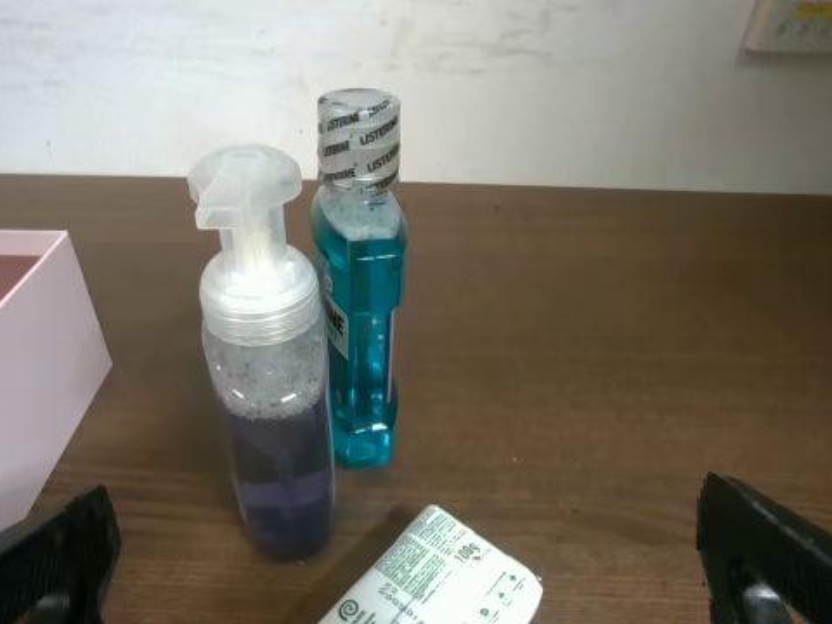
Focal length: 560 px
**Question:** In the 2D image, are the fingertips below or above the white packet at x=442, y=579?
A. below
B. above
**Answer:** B

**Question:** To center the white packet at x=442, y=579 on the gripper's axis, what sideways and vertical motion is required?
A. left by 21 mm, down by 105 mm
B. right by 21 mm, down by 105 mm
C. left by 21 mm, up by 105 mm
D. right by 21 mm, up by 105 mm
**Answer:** B

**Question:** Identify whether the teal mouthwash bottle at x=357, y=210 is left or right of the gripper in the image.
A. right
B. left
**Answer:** B

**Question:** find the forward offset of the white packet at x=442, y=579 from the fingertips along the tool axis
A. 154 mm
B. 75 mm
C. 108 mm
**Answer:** B

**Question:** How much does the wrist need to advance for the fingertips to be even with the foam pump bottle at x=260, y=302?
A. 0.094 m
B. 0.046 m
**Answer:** A

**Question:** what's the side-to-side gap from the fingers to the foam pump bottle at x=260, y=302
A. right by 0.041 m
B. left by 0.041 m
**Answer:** B

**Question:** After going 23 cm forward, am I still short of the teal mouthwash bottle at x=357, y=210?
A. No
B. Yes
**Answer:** A

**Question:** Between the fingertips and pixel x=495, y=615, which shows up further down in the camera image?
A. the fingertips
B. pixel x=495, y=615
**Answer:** B

